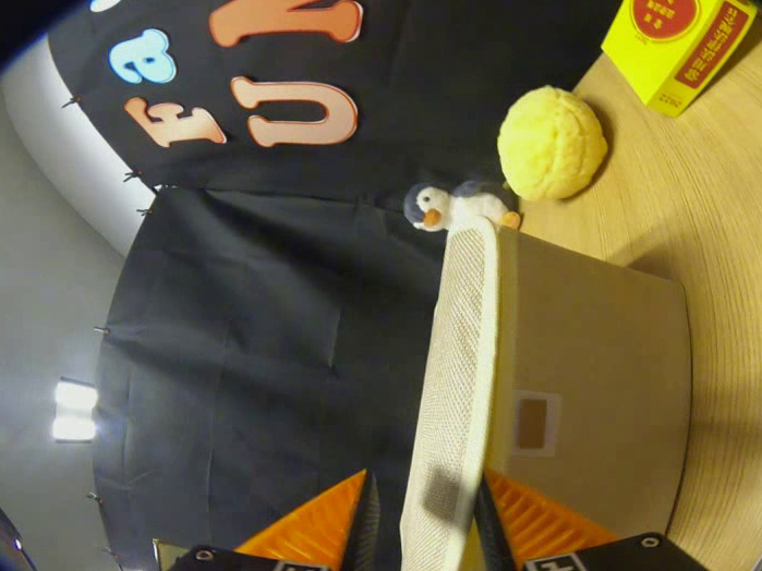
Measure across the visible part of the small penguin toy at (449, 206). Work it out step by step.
Physical size ≈ 18.8 cm
Edge pixels: (403, 208), (505, 204)
Size in pixels = √((505 - 403)² + (208 - 204)²) = 102 px
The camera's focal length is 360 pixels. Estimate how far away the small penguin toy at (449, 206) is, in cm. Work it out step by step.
Depth = focal length × physical size / size in pixels = 360 × 18.8 / 102 = 66.4 cm
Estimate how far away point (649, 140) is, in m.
0.276
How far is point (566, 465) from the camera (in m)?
0.167
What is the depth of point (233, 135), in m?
0.785
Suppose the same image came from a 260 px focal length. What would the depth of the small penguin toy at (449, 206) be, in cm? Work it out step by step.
Depth = focal length × physical size / size in pixels = 260 × 18.8 / 102 = 47.9 cm
